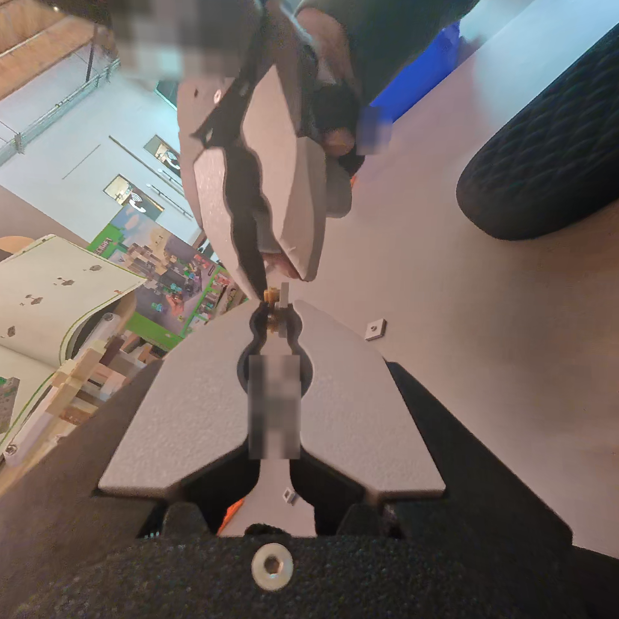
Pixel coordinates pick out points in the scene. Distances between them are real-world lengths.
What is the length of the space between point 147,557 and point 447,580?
1.67 inches

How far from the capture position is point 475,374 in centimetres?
19.6

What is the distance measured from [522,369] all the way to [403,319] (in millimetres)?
99

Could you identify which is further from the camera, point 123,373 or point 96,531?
point 123,373

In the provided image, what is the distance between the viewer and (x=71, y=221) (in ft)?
14.535

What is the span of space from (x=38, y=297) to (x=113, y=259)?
0.182 meters

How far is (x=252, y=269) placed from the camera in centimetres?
16.2

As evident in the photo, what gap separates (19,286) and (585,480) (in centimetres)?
58.2

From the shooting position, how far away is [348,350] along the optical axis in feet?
0.330

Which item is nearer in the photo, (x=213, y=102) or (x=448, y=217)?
(x=213, y=102)

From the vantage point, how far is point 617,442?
0.137 m

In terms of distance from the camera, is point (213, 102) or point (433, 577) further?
point (213, 102)

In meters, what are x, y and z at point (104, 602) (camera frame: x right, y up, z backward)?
(-0.027, -0.038, -0.041)

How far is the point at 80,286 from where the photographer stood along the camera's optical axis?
457 millimetres

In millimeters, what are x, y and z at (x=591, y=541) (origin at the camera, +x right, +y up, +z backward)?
(97, -81, -124)

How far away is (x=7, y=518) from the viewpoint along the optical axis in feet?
0.168

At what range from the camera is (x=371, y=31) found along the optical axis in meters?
0.232
